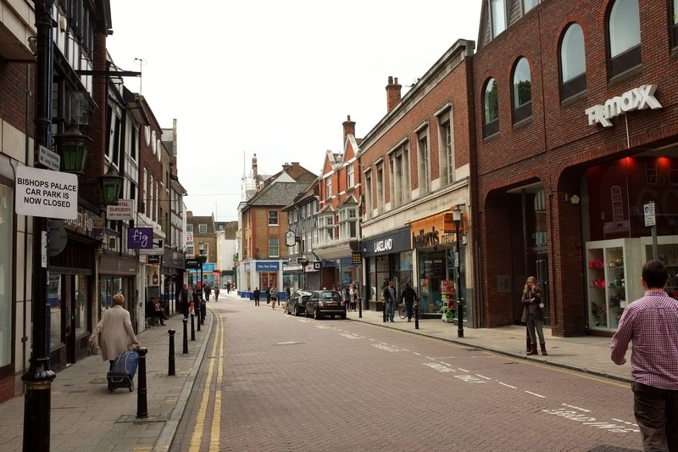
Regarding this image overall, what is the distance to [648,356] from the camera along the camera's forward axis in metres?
4.84

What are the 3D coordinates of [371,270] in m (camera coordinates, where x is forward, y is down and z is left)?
(39.50, 2.78, -2.06)

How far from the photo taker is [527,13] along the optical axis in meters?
19.6

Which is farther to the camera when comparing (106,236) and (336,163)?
(336,163)

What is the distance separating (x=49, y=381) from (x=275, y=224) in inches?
2852

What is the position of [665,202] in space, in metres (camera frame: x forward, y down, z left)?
(16.17, -0.61, -8.45)

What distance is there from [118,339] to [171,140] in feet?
132

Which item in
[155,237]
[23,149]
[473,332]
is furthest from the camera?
[155,237]

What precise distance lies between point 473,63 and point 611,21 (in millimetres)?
7860

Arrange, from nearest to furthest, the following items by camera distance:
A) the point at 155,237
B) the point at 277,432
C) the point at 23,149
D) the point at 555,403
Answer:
1. the point at 277,432
2. the point at 555,403
3. the point at 23,149
4. the point at 155,237

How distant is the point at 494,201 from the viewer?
2275 cm

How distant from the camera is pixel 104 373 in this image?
13.6 metres

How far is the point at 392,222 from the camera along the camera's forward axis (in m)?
34.2

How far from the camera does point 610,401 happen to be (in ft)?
30.1

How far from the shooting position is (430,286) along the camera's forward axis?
29359 millimetres

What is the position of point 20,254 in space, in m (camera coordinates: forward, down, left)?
(10.80, 0.50, 5.50)

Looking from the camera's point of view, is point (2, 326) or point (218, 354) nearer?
point (2, 326)

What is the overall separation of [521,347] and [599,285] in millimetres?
3356

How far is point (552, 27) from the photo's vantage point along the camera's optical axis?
1825cm

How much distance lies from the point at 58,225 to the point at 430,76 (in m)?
20.2

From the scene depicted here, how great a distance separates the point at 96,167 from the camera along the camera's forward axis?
58.2 feet

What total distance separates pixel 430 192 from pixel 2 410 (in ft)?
68.7

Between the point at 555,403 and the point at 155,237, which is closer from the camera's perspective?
the point at 555,403
